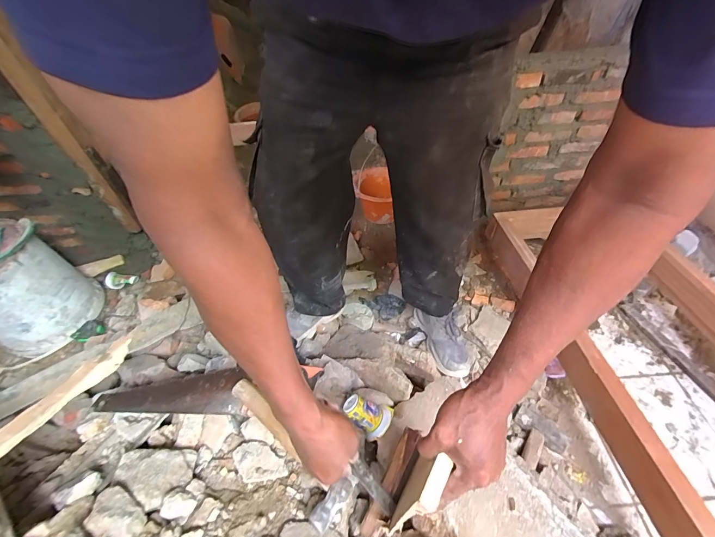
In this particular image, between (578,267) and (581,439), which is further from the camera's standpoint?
(581,439)

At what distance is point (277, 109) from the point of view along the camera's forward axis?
19.25 inches

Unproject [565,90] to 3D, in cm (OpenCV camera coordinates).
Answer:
(66.2, -56.7, 103.7)

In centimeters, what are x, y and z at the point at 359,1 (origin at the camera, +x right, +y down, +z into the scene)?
(0.2, -21.0, 25.6)

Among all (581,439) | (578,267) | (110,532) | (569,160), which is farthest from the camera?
(569,160)

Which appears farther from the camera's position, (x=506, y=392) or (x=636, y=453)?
(x=636, y=453)

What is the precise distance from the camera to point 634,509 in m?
0.75

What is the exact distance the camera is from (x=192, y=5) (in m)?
0.17

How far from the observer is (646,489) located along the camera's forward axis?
67.0cm

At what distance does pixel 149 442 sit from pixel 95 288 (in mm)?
799

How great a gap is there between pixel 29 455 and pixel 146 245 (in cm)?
82.0

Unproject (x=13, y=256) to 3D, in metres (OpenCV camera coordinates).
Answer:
(-0.936, -0.032, 0.887)

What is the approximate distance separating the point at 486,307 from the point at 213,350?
2.787 ft

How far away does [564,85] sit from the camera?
3.372 ft

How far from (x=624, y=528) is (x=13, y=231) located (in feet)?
5.59

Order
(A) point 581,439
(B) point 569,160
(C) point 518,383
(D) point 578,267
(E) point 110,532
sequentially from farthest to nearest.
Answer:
(B) point 569,160, (A) point 581,439, (E) point 110,532, (C) point 518,383, (D) point 578,267

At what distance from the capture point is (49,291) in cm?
98.8

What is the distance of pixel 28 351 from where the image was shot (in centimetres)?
102.5

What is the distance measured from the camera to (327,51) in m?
0.48

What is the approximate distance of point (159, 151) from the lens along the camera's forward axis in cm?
21.0

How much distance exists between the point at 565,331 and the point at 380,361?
0.48 meters

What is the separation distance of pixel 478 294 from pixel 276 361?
38.40 inches
